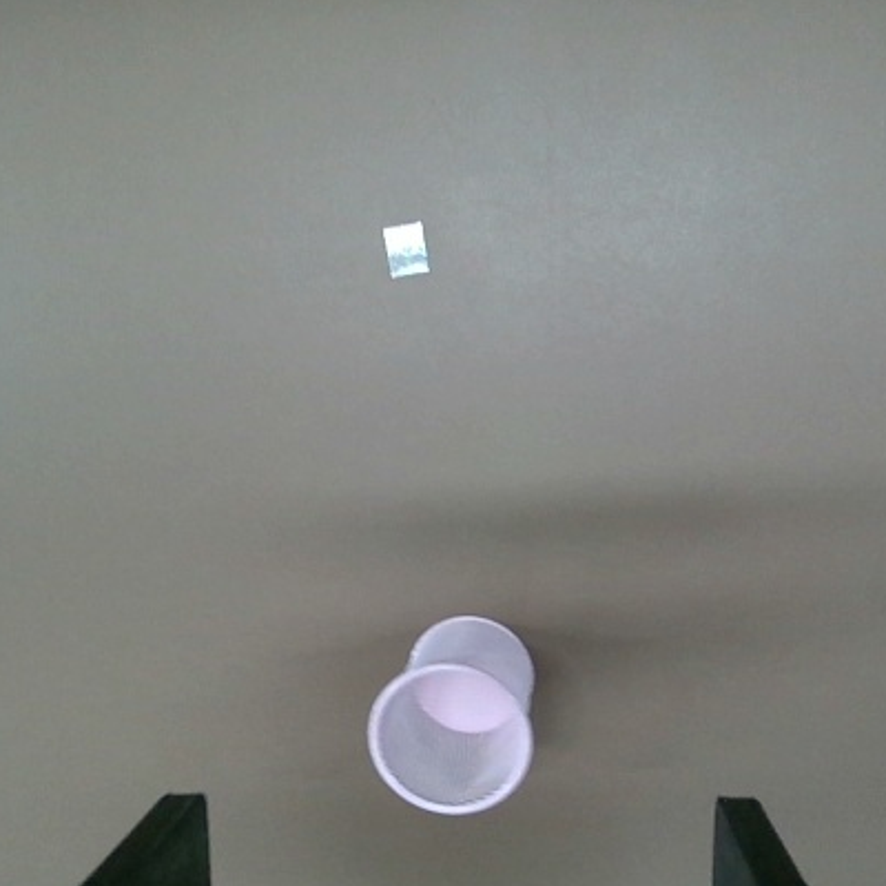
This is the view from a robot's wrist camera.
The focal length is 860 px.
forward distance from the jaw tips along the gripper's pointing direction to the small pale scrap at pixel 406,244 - 37.7 cm
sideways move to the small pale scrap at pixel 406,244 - Left by 5.9 cm
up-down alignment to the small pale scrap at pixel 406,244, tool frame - Up by 18.1 cm
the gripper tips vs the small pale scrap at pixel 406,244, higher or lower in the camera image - Lower
